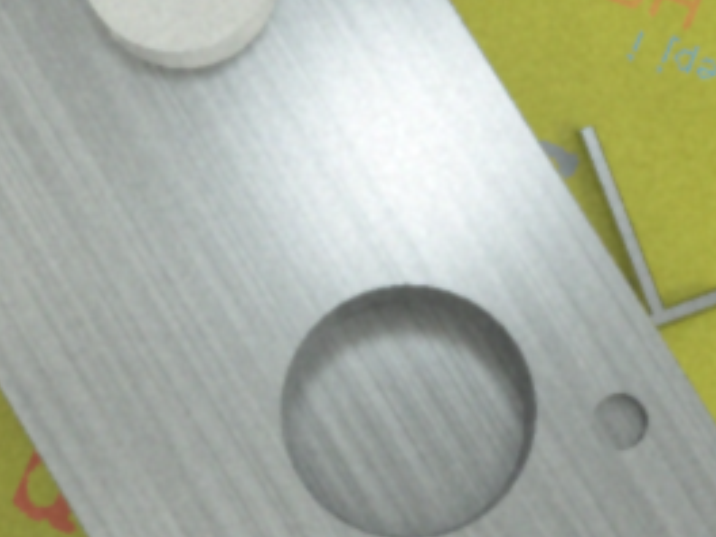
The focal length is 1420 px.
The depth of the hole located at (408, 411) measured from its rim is 0.9 inches.
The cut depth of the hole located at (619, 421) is 0.2 inches.
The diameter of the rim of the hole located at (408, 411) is 1.7 inches.
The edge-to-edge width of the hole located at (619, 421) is 0.4 inches.
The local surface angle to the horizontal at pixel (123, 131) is 0 deg.
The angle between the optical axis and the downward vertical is 9 deg.
